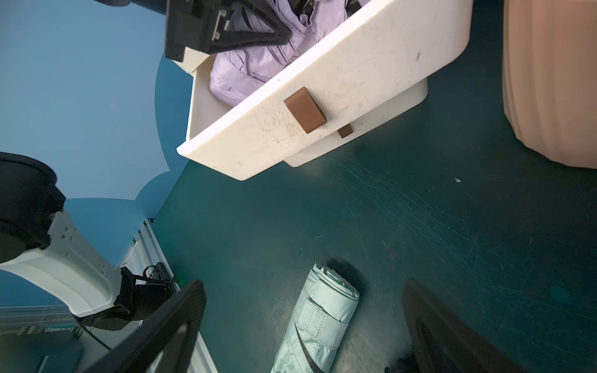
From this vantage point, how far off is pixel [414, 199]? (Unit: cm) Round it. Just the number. 28
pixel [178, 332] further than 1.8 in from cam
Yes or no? Yes
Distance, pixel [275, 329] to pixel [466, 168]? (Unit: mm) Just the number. 339
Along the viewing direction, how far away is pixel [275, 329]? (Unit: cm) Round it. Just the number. 32
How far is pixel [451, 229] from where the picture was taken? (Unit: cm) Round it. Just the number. 25
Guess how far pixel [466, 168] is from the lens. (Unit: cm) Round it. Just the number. 26
